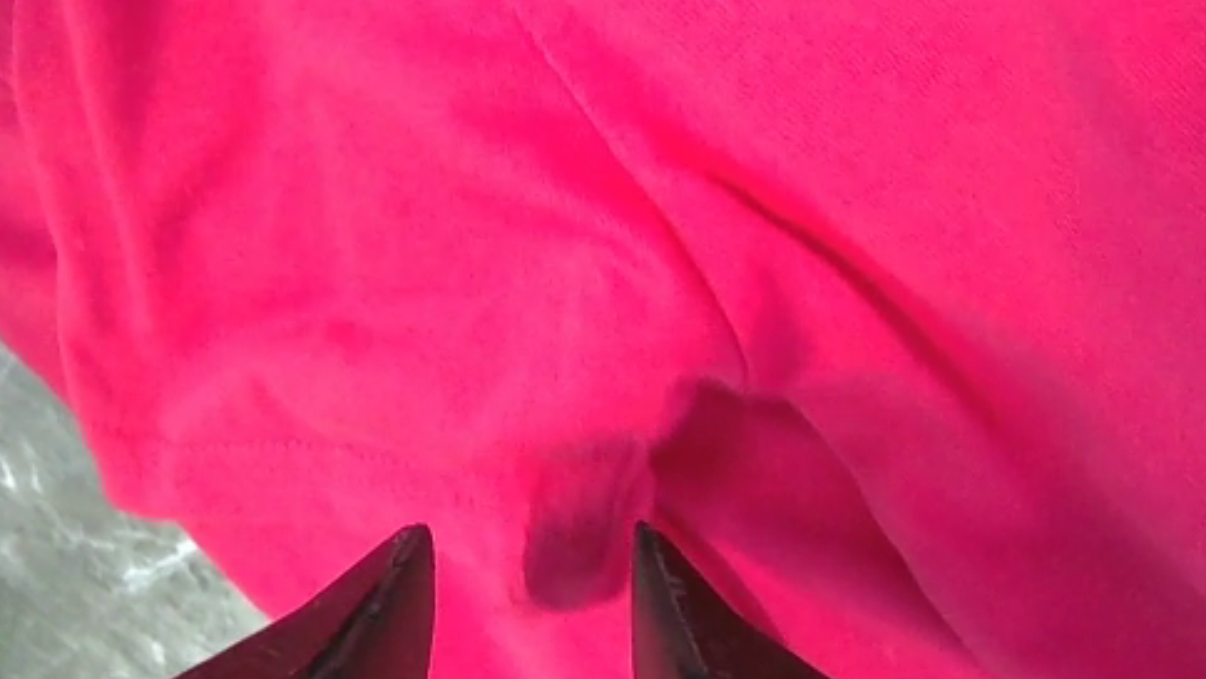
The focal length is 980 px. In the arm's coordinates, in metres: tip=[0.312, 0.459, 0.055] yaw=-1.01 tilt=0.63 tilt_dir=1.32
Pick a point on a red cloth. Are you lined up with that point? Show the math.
Red cloth: at (846, 207)
Where the gripper would land if lowered straight down: (562, 517)
Error right in the image ~ 0.037 m
Error up in the image ~ 0.052 m
Image right, in the arm's axes = (cos(yaw), sin(yaw)) = (cos(-1.01), sin(-1.01)) = (0.532, -0.847)
Image up, in the arm's axes = (-sin(yaw), cos(yaw)) = (0.847, 0.532)
Move = error right * image right + error up * image up = 0.037 * (0.532, -0.847) + 0.052 * (0.847, 0.532) = (0.064, -0.004) m
New position = tip + move = (0.312, 0.459) + (0.064, -0.004) = (0.376, 0.455) m
Length of the move = sqrt(0.064**2 + (-0.004)**2) = 0.064 m
Lined up (within 0.02 m)? 0.064 >= 0.02, so no
